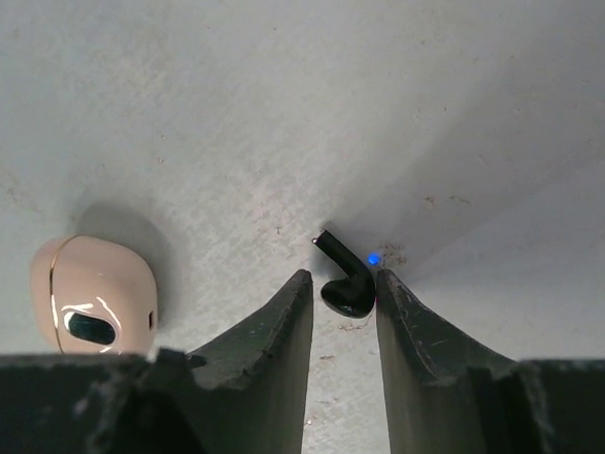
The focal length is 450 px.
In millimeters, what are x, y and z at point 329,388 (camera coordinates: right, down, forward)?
(11, 65, 179)

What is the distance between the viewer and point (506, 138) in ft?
0.387

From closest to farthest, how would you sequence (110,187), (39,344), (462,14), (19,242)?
(462,14)
(110,187)
(19,242)
(39,344)

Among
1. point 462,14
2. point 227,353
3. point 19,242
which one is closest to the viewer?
point 227,353

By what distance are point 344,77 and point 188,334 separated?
12.1 centimetres

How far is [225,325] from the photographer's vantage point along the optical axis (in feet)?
0.585

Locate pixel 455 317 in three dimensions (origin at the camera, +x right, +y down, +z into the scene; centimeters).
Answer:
(5.2, 3.1, 14.8)

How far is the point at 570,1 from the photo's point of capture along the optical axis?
0.100 meters

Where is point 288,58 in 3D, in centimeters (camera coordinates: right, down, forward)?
(-0.4, -4.8, 12.6)

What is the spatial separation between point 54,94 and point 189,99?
0.049m

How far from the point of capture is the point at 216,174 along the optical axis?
0.149 metres

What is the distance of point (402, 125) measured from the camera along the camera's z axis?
12.4cm

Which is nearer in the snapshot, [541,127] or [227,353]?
[227,353]

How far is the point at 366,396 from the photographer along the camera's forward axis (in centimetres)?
17.5

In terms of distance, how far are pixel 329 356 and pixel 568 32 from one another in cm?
13.1

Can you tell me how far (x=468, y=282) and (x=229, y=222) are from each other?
0.083 m

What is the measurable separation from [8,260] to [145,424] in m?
0.192

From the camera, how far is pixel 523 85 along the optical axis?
4.37 inches

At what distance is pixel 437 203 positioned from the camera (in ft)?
0.433

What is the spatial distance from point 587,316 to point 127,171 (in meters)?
0.161

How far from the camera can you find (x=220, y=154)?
145mm

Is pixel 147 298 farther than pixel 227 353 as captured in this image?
Yes
